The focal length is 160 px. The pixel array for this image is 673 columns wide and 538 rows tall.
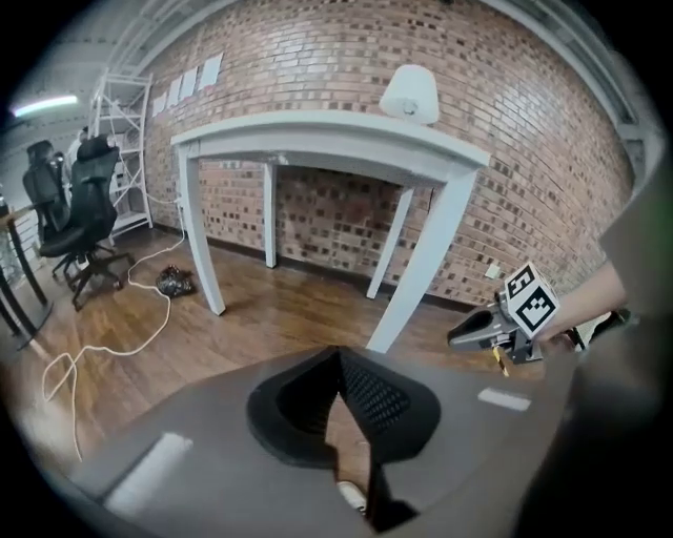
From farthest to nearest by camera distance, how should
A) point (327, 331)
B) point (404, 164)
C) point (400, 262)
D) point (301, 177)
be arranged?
point (400, 262) > point (301, 177) > point (327, 331) > point (404, 164)

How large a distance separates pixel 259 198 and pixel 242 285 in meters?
0.576

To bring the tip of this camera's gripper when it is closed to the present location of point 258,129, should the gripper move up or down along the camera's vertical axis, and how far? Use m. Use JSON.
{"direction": "up", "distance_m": 0.341}

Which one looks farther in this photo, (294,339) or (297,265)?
(297,265)

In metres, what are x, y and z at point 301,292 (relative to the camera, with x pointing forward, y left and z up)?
(0.934, 0.206, -0.144)

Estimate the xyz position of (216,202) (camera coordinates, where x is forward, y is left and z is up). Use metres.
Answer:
(1.009, 0.929, 0.520)

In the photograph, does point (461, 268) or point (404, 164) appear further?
point (461, 268)

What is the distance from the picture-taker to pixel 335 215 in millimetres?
896

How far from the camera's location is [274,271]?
106.7 cm

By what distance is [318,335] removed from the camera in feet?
2.294

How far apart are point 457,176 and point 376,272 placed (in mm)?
712

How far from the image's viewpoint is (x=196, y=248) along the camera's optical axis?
479mm

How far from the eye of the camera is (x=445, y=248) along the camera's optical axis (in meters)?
0.285

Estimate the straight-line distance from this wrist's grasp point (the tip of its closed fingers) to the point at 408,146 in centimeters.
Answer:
31.1

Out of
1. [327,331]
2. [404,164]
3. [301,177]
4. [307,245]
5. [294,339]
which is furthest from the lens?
[307,245]

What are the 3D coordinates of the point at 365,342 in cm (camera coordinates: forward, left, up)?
(70.8, -14.3, -35.0)

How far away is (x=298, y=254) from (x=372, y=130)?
92.9cm

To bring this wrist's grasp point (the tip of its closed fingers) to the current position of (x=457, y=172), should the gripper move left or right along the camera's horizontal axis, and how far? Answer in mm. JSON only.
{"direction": "right", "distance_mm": 212}

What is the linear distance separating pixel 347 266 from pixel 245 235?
31.47 inches

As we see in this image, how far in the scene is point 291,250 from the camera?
1.071 m

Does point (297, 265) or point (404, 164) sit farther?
point (297, 265)

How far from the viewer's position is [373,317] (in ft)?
2.805

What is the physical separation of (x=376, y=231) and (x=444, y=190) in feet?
2.139

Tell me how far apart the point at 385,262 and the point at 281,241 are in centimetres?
69.8

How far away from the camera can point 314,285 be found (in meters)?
1.022

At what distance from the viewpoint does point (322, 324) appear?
29.96 inches

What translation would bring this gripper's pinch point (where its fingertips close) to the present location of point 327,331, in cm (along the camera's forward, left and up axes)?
(61.8, 4.6, -24.8)
